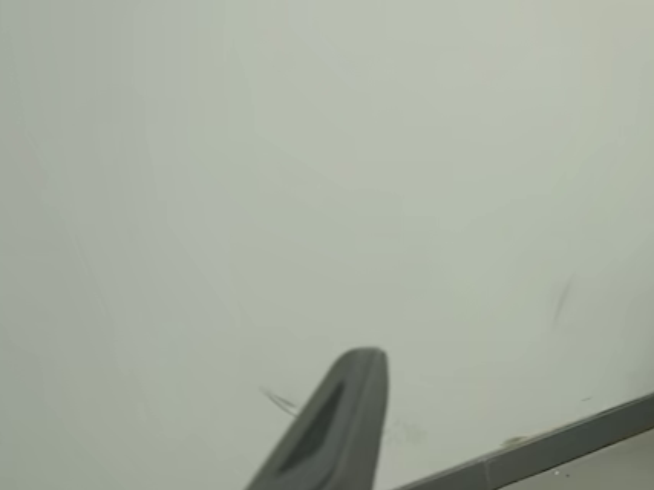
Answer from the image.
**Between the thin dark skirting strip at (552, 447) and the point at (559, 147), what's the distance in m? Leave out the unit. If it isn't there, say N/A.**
0.333

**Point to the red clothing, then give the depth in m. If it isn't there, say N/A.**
N/A

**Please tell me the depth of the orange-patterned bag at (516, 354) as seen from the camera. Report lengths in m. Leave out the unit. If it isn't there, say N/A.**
N/A

